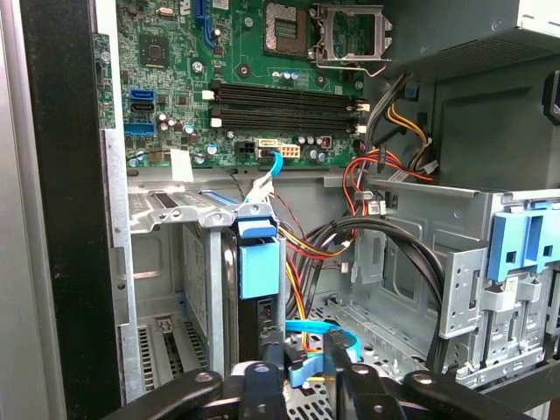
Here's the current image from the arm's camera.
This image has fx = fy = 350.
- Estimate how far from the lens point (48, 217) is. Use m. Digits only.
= 0.116
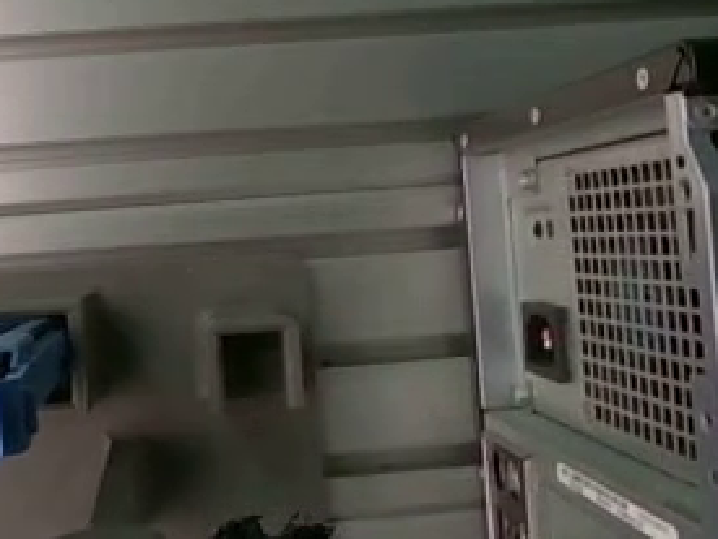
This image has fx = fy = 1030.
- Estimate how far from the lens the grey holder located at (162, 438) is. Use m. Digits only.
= 0.362
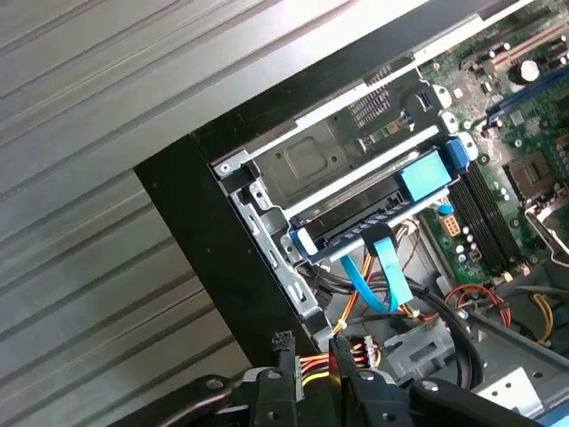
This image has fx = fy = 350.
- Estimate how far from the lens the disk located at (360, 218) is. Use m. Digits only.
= 0.213
